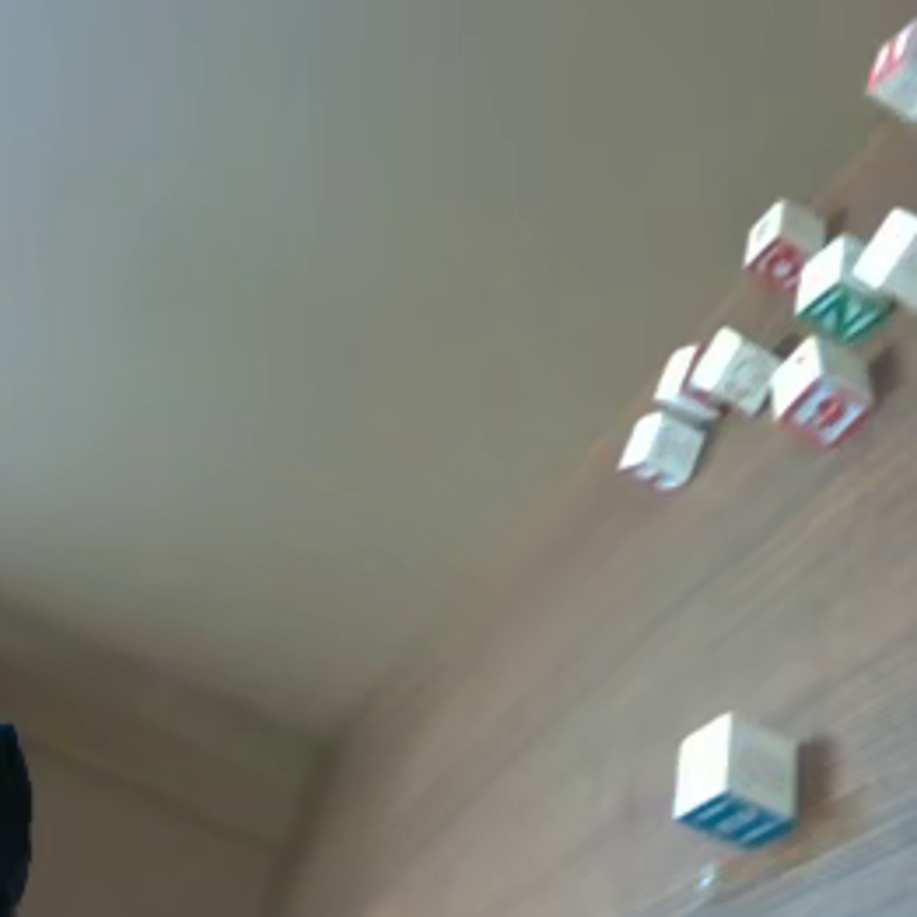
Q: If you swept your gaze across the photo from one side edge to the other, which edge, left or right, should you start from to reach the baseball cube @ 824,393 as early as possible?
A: right
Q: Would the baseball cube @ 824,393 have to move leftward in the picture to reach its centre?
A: yes
